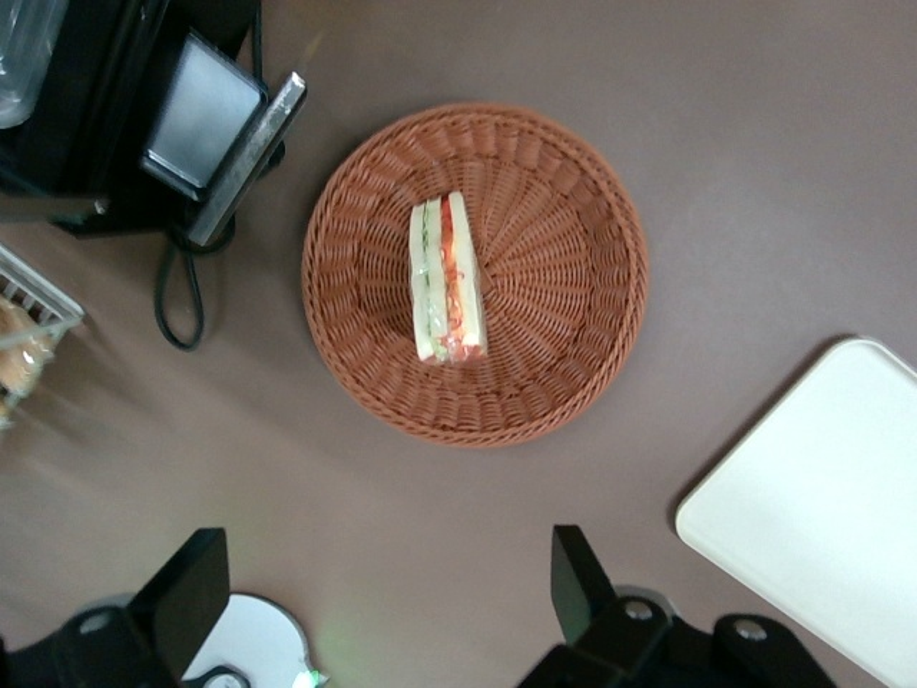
If the image were mirrored left to right before planning, on which side, right or left, would the tray located at (817, 503) appear?

Left.

If the image centre were the origin and the x-axis pointed left, would the tray located at (817, 503)'s x value be negative or positive?

Negative.

